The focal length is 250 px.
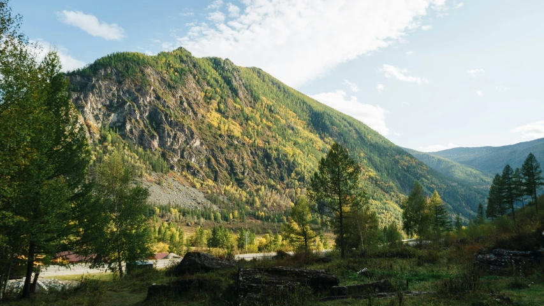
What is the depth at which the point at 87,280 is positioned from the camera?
16.2 meters

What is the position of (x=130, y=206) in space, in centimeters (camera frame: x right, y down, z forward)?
(-1522, 573, 2689)

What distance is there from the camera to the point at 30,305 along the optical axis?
35.9ft

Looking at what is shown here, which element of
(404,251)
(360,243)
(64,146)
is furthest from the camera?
(360,243)

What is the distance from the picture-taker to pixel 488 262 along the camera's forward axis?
12.1 metres

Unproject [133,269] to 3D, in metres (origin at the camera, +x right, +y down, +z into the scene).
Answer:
(-14.28, 12.01, 25.81)

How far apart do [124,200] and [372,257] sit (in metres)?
25.4

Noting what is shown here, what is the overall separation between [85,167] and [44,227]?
14.3 feet

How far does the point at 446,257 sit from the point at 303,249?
100 feet

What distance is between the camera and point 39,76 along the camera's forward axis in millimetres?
14516

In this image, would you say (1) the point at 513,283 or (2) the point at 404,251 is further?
(2) the point at 404,251

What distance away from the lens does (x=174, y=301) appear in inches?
409

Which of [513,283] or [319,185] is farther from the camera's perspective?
[319,185]

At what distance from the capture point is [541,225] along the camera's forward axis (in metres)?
11.9

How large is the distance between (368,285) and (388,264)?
8.00 metres

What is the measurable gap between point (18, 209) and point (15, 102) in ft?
15.9

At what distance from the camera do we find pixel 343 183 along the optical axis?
84.6ft

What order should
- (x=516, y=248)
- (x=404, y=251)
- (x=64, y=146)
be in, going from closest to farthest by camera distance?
(x=516, y=248) → (x=64, y=146) → (x=404, y=251)

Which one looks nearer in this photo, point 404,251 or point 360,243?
point 404,251

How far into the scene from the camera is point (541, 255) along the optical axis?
10.9 metres

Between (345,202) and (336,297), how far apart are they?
18305 millimetres

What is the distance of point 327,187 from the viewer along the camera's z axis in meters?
26.2

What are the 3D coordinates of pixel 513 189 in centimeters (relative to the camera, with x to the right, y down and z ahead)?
(5552, 845, 5759)
